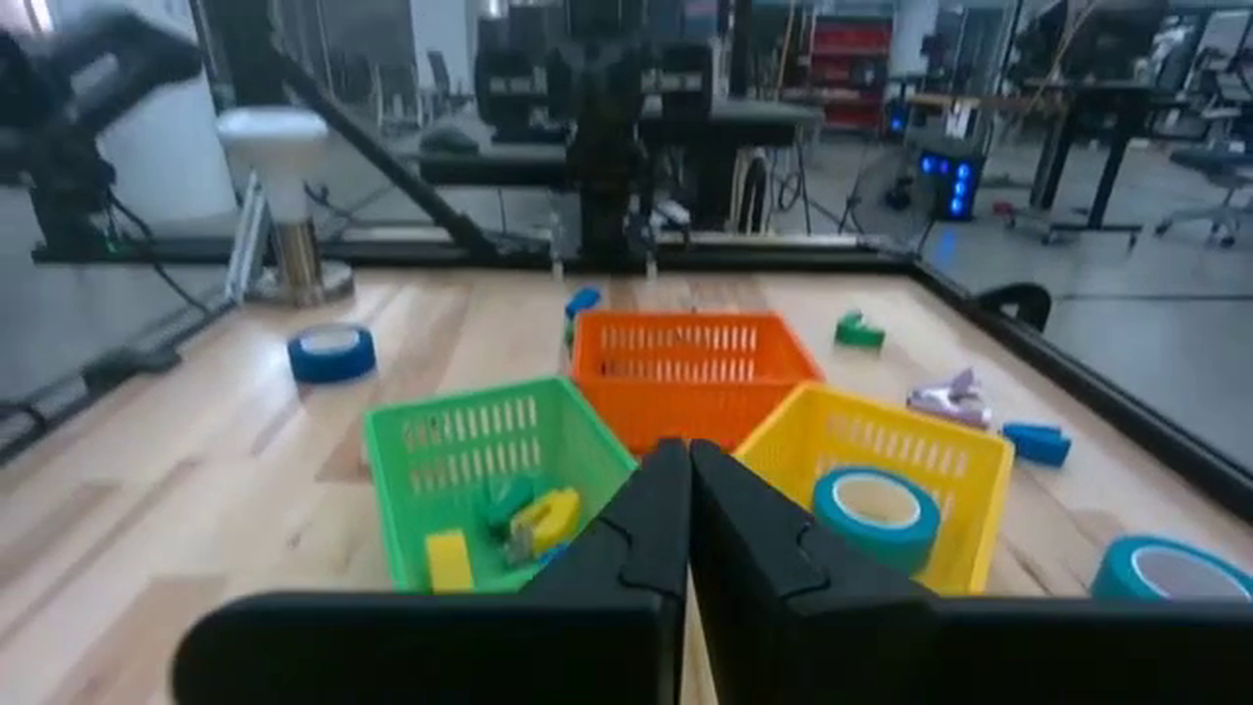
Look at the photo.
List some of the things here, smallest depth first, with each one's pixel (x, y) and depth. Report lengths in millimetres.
- yellow toy: [447, 551], 287 mm
- blue tape roll: [1152, 568], 288 mm
- yellow toy: [553, 519], 315 mm
- blue tape roll: [883, 514], 324 mm
- teal toy: [511, 496], 334 mm
- green plastic basket: [435, 463], 355 mm
- yellow plastic basket: [817, 427], 369 mm
- blue block: [1036, 443], 404 mm
- blue tape roll: [337, 351], 480 mm
- orange plastic basket: [650, 376], 484 mm
- blue block: [586, 298], 603 mm

